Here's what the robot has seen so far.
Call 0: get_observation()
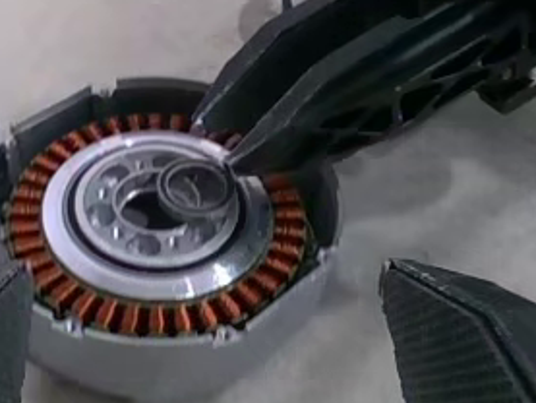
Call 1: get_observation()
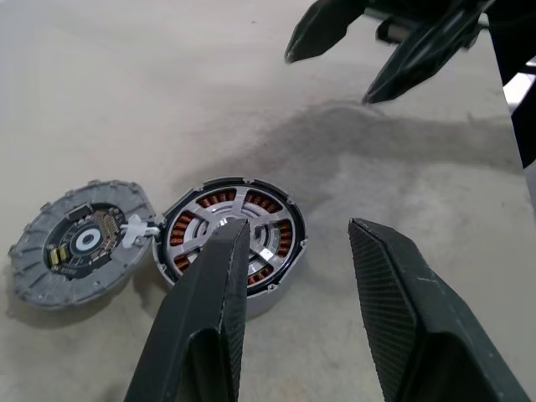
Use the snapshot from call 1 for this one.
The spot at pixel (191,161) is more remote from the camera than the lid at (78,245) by 3.2 inches.
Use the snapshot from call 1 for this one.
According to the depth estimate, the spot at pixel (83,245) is 8.0 inches from the camera.
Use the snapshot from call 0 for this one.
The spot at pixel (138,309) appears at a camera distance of 6.9 inches.
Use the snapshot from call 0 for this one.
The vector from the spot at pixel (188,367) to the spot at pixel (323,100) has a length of 2.7 inches.
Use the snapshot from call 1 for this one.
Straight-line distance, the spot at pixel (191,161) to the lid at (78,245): 4.6 inches.
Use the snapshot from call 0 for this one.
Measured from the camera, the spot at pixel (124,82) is 8.8 inches away.
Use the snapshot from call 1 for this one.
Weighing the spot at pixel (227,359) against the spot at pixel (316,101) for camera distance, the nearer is the spot at pixel (227,359).
